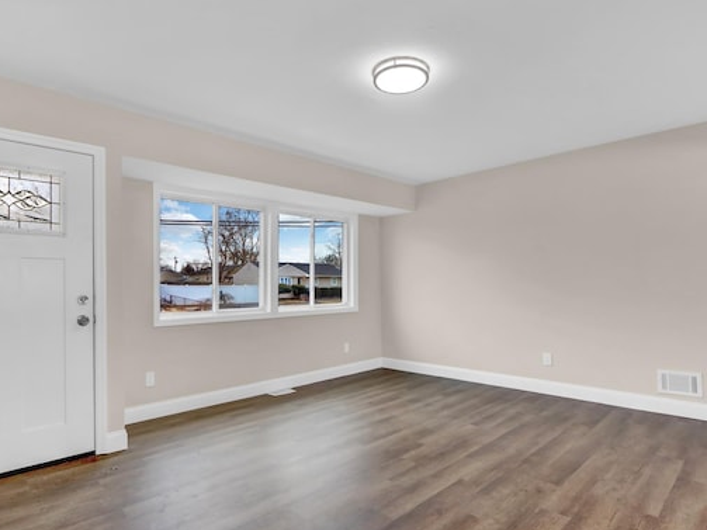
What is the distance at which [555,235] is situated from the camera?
4.63 metres

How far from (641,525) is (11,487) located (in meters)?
3.49

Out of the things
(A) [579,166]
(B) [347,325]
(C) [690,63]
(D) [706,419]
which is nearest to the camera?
(C) [690,63]

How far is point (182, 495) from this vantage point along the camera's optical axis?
2.43 meters

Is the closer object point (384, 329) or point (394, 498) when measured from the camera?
point (394, 498)

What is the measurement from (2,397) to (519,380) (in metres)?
4.61

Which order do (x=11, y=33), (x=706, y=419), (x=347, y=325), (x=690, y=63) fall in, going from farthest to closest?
(x=347, y=325), (x=706, y=419), (x=690, y=63), (x=11, y=33)

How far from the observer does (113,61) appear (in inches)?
103

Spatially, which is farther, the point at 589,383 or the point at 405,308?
the point at 405,308

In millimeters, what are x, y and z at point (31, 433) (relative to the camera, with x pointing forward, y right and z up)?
(2788, -2099, -1100)

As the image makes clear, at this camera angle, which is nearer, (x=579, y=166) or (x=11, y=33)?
(x=11, y=33)

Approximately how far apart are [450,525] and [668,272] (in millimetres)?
3180

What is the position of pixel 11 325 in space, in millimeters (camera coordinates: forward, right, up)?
(2736, -2175, -385)

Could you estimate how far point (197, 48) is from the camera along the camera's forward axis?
2.50 m

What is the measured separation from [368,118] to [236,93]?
3.52ft

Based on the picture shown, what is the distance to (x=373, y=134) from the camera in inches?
155

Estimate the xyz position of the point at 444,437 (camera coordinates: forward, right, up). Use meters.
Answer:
(3.37, 0.71, -1.34)

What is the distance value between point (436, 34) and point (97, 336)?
294 centimetres

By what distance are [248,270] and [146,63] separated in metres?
2.50

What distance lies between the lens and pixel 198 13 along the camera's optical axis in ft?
7.21

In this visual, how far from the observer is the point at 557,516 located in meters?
2.24

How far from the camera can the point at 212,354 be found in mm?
4303

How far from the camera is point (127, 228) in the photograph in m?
3.81
